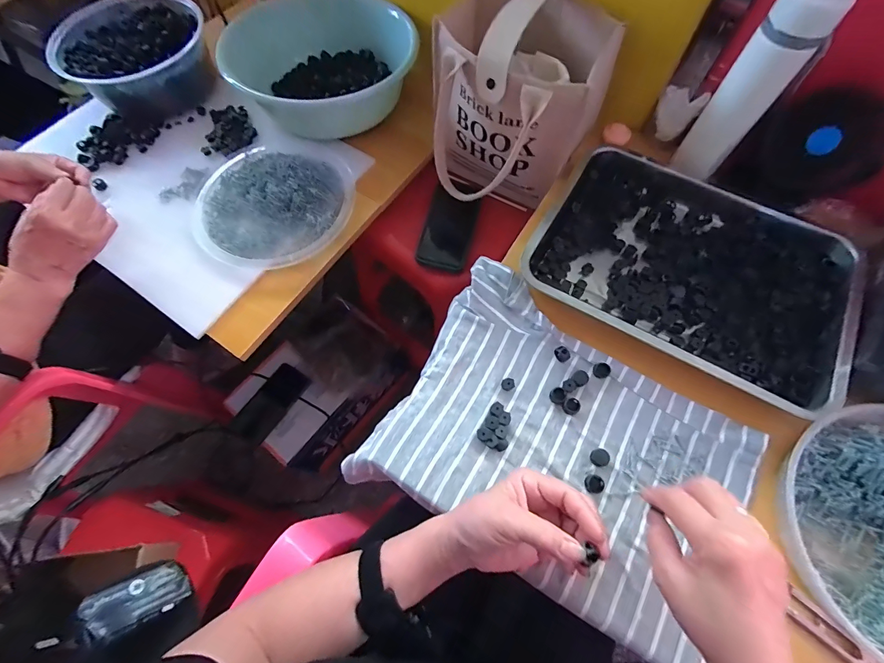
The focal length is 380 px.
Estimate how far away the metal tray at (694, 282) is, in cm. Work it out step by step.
Edge pixels: (544, 219), (851, 367)
Physical span ≈ 41.2 cm
Apparent span = √((851 - 544)² + (367 - 219)²) = 341 px
Distance = focal length · physical span / apparent span = 380 · 41.2 / 341 = 45.9 cm
